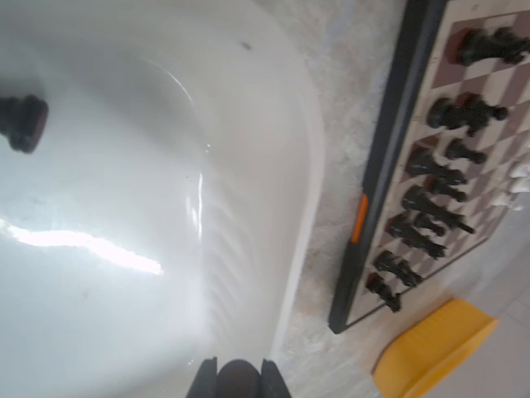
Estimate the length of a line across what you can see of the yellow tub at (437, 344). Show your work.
Real span ≈ 23.2 cm
Edge pixels: (380, 392), (478, 309)
Apparent span = √((478 - 380)² + (392 - 309)²) = 128 px
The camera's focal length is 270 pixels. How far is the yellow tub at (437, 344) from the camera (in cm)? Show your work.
Distance = focal length × real span / apparent span = 270 × 23.2 / 128 = 48.9 cm
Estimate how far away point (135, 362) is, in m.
0.192
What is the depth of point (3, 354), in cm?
13.9
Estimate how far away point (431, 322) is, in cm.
50.1
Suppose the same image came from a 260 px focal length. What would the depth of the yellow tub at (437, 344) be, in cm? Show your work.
Distance = focal length × real span / apparent span = 260 × 23.2 / 128 = 47.1 cm
